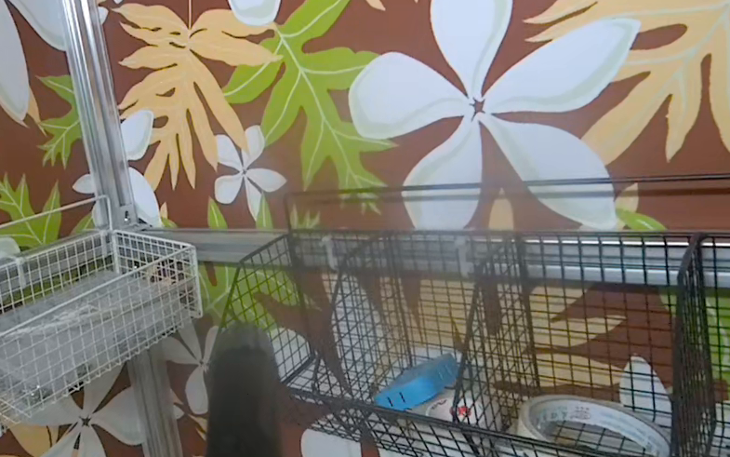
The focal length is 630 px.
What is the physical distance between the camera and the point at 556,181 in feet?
1.70

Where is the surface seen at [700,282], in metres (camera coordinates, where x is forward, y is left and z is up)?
(0.457, -0.207, -0.031)

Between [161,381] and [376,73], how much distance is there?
0.50 meters

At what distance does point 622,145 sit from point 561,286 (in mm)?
112

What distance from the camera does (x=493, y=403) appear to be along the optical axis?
50.7 cm

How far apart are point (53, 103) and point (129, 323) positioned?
28.8 centimetres

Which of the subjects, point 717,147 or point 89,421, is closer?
point 717,147

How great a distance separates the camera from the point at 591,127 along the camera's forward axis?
1.635ft

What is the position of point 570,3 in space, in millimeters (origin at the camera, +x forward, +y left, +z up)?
(483, -140, 151)

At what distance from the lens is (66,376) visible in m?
0.54

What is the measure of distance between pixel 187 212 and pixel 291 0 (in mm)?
271

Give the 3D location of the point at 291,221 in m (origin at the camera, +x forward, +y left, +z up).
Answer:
(0.652, 0.081, 0.008)

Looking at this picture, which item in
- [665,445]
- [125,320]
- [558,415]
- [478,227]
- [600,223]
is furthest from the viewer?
[125,320]

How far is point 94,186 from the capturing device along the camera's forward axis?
750 millimetres

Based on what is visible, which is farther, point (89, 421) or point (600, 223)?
point (89, 421)

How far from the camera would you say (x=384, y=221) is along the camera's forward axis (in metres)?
0.60

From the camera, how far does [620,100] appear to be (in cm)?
48.5

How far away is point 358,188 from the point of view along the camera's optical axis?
1.978ft

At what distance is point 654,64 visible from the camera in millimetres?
470

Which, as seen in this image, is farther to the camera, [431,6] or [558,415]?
[431,6]

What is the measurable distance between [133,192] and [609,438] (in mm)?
569

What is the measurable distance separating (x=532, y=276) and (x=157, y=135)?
44.6 centimetres

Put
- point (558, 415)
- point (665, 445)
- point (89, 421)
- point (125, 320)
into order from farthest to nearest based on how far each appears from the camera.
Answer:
1. point (89, 421)
2. point (125, 320)
3. point (558, 415)
4. point (665, 445)
